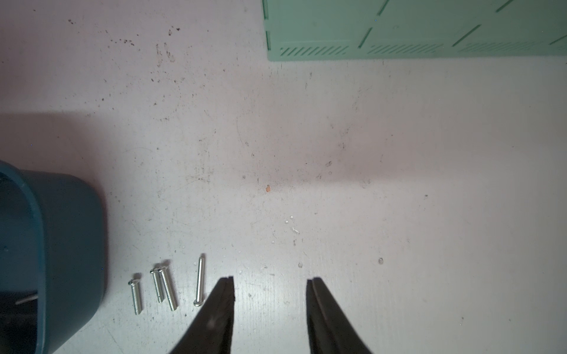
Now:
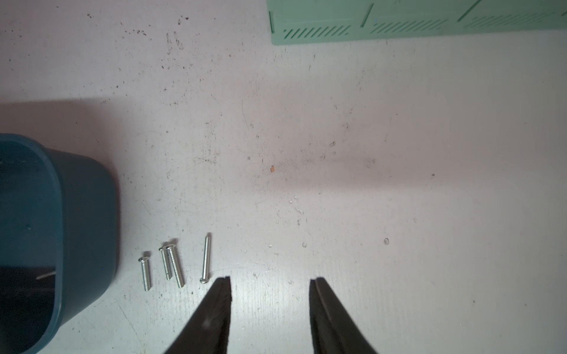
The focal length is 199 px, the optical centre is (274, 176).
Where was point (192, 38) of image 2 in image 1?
[183, 51]
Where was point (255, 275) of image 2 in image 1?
[251, 296]
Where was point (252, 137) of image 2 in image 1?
[247, 155]
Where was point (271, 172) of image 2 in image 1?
[267, 191]
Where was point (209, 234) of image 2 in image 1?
[203, 254]
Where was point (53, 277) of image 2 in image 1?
[35, 302]
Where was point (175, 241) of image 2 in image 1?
[167, 262]
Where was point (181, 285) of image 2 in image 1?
[173, 307]
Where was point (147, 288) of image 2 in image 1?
[138, 312]
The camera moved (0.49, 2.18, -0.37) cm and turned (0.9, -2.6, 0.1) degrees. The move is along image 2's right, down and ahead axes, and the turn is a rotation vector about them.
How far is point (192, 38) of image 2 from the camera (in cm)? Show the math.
Match in image 1: (183, 51)
Lens distortion: small, but non-square pixels can throw off triangulation
Estimated depth ≈ 21.5 cm
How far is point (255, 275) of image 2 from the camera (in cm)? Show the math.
Match in image 1: (251, 296)
Lens distortion: small, but non-square pixels can throw off triangulation
Estimated depth ≈ 20.3 cm
